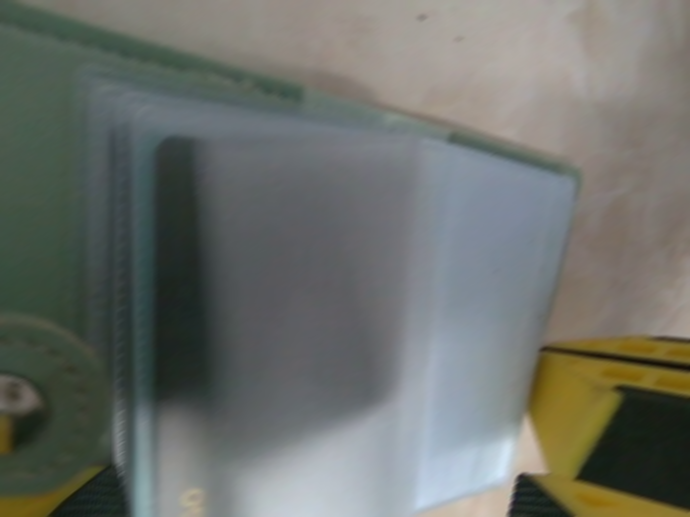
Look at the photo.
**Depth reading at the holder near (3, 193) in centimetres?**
7.6 centimeters

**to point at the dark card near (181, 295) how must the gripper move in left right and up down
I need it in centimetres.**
left: 2.4 centimeters, up: 3.5 centimeters

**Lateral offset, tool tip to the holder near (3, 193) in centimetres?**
left: 4.8 centimeters

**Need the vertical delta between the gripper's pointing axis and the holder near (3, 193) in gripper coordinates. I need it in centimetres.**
up: 5.5 centimeters

